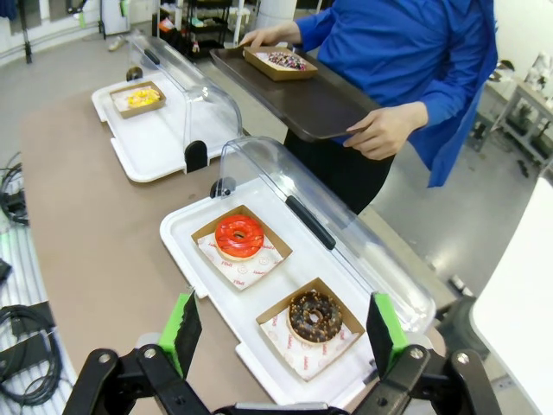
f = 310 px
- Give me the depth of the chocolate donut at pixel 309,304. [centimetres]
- Somewhere near 50.8 centimetres.
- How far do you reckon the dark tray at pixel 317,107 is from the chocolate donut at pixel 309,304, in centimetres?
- My estimate is 38.5 centimetres.
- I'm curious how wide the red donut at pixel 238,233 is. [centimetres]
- About 8.9 centimetres, judging by the image.
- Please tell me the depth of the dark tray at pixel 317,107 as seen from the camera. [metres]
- Roughly 0.614 metres from the viewpoint.
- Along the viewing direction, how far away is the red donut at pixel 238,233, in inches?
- Looks like 22.5 inches.
